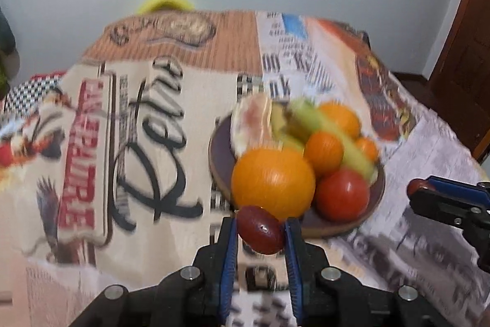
the tomato seen at 341,194-the brown plate seen at 218,158 closer to camera = The tomato.
the peeled fruit seen at 252,123-the small dark red fruit seen at 261,229 closer to camera = The small dark red fruit.
real length of the small dark red fruit seen at 261,229 = 27 mm.
the small dark red fruit seen at 261,229 - width = 18 mm.
the printed newspaper-style cloth seen at 129,158 camera range = 239 mm.
